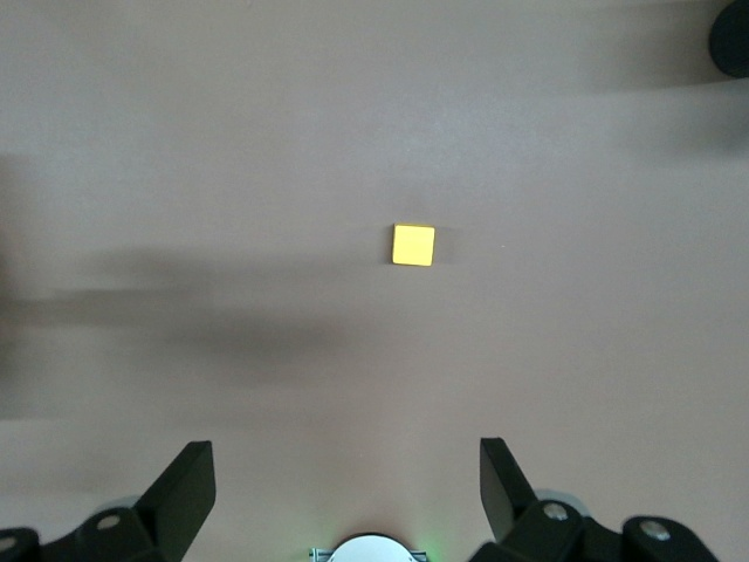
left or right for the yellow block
Right.
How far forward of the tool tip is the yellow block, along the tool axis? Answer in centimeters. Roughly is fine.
42 cm.
